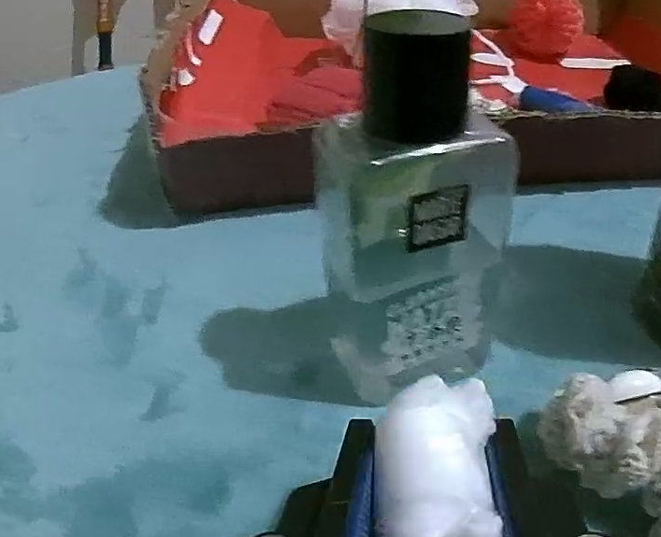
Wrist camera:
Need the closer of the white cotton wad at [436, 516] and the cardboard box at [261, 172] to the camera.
the white cotton wad

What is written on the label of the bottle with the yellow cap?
The bottle's cap is black, not yellow, and the writing on its label is too blurry to read.

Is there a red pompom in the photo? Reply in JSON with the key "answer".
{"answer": "yes"}

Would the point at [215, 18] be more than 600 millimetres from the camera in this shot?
no

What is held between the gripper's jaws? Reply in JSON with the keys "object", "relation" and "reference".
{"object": "white cotton-like wad", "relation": "between", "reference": "gripper jaws"}

